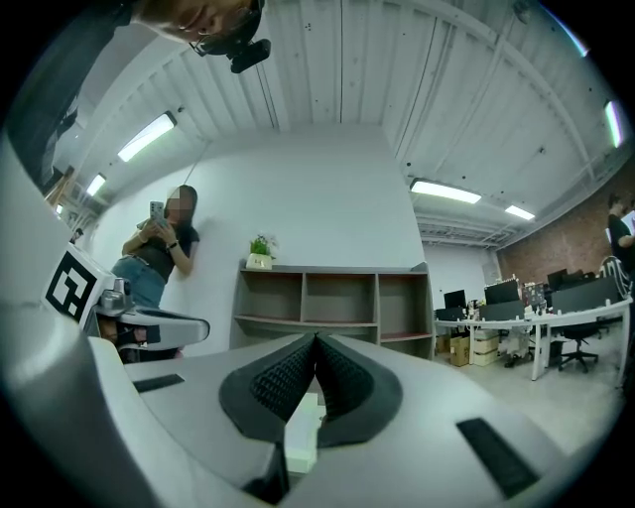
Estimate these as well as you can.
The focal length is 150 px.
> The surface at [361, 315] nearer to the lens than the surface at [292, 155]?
yes
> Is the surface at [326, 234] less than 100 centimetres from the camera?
yes
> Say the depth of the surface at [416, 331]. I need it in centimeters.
62.4 centimetres
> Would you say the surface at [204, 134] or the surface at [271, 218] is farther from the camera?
the surface at [204, 134]
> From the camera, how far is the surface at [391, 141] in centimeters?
151.3 centimetres
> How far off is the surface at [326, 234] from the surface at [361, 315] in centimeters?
46.8 centimetres
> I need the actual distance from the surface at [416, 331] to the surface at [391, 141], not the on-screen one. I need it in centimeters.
208.2 centimetres
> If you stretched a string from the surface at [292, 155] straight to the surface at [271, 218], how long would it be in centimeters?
68.0 centimetres
